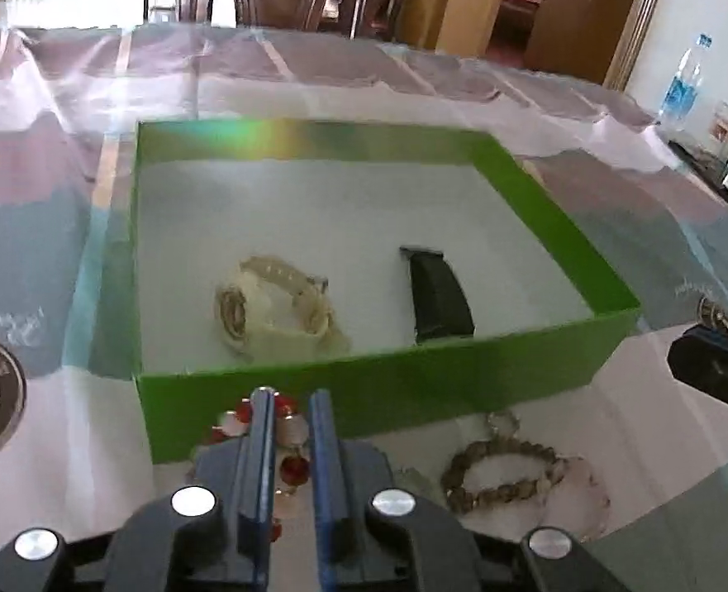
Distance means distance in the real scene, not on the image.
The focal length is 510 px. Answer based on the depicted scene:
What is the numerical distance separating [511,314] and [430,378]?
146 millimetres

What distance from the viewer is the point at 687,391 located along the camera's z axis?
1.141 ft

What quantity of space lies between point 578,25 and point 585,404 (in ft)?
10.786

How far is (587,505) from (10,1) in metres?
4.859

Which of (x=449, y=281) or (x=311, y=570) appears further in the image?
(x=449, y=281)

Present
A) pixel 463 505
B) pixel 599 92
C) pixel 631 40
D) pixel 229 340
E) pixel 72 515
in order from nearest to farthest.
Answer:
1. pixel 72 515
2. pixel 463 505
3. pixel 229 340
4. pixel 599 92
5. pixel 631 40

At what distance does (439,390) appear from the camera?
24.4cm

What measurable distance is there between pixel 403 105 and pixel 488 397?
0.425 m

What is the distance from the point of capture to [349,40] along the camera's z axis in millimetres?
750

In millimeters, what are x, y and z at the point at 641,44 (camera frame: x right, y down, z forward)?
(787, -662, 1117)

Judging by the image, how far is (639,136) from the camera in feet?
2.507

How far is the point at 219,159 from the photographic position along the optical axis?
0.335 meters

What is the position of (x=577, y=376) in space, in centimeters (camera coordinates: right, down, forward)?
(13.8, 5.2, 30.4)

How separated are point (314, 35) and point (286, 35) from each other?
1.96 inches

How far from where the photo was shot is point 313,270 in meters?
0.335

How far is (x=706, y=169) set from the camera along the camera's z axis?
0.690m

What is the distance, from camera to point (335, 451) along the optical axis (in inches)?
3.72

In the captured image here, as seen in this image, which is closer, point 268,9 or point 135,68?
point 135,68

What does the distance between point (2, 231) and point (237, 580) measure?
33.7 centimetres

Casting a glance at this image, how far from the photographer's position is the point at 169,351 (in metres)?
0.260

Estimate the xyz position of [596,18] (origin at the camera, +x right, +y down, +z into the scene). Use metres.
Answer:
(1.514, -1.673, 2.591)

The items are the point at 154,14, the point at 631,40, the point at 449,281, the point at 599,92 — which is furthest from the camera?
the point at 154,14

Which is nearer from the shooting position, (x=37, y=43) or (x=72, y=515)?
(x=72, y=515)
